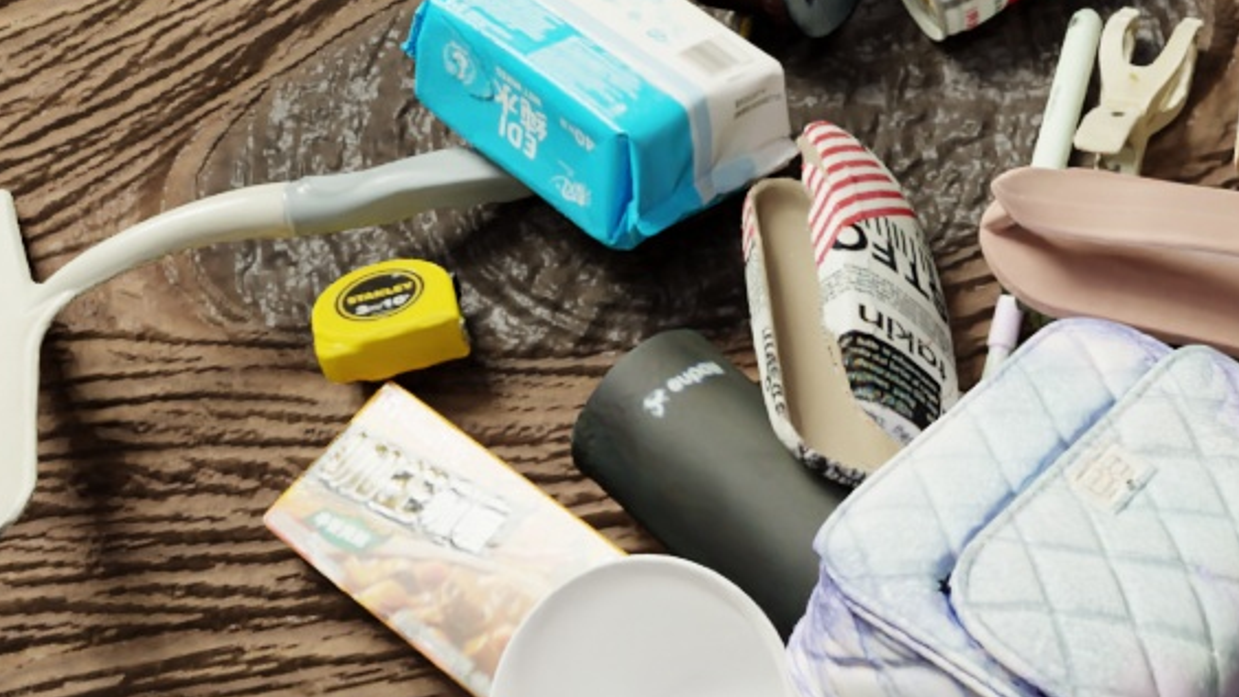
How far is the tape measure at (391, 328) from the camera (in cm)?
79.1
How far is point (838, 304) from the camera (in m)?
0.701
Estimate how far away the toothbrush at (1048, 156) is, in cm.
77.5
